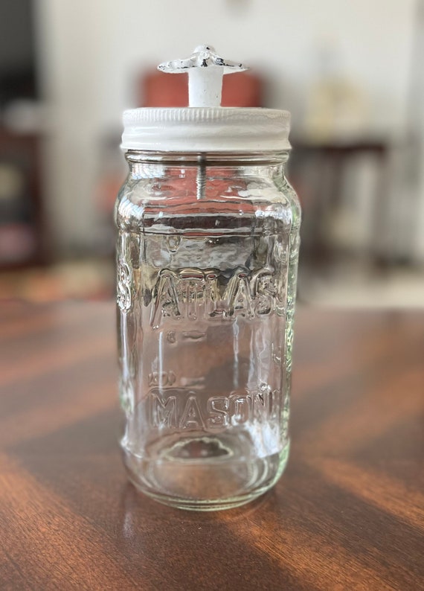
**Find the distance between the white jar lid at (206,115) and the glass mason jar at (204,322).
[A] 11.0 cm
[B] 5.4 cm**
A

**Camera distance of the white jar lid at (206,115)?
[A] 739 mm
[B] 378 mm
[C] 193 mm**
B

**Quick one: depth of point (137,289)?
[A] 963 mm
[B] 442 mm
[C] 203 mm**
B

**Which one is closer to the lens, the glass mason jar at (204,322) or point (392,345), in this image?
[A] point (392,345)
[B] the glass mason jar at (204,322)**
B

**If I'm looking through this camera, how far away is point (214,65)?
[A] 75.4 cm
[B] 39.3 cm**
B

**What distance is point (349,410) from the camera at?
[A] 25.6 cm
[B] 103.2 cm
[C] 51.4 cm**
C

